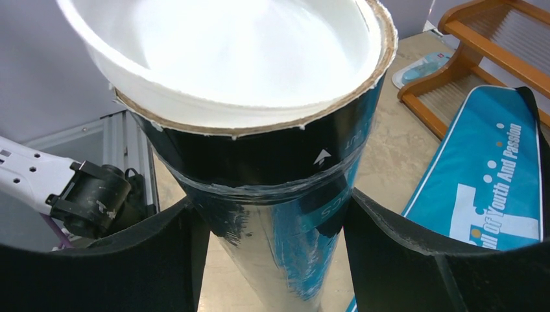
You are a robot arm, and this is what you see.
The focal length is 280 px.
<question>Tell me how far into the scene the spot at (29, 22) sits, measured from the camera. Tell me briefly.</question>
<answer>Somewhere near 17.7 inches.</answer>
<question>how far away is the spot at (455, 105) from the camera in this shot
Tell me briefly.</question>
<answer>21.3 inches or so.</answer>
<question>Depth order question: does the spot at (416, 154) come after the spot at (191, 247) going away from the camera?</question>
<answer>Yes.</answer>
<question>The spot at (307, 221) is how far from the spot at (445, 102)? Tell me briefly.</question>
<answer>It comes to 22.9 inches.</answer>
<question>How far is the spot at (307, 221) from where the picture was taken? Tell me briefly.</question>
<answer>Roughly 3.3 inches.</answer>
